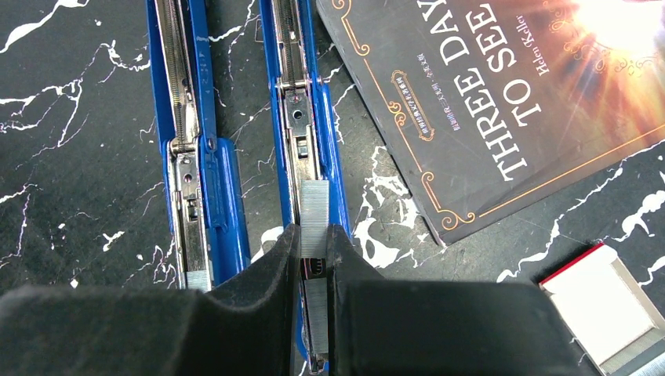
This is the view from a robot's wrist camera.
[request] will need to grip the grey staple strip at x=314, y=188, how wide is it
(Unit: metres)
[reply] 0.012 metres
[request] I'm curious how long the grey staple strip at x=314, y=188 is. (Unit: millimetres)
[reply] 35 millimetres
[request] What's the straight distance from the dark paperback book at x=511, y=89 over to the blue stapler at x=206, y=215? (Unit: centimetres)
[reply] 16.2 centimetres
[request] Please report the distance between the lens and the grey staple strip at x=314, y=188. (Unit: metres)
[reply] 0.153 metres
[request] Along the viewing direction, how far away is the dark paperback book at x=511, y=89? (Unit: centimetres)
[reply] 17.0 centimetres
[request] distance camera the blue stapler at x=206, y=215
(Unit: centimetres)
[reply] 16.0 centimetres
